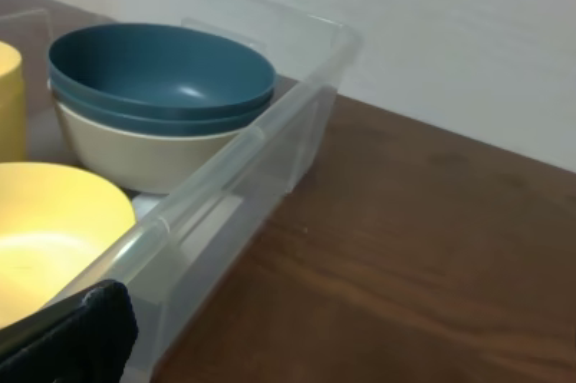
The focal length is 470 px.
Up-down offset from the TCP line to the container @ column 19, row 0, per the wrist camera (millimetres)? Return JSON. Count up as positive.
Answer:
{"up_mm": 31}
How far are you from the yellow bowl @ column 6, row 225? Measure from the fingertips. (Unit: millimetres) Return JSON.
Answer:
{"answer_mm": 257}
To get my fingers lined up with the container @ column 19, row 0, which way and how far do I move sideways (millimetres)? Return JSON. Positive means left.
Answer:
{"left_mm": 260}
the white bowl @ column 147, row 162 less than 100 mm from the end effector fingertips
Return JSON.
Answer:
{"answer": false}
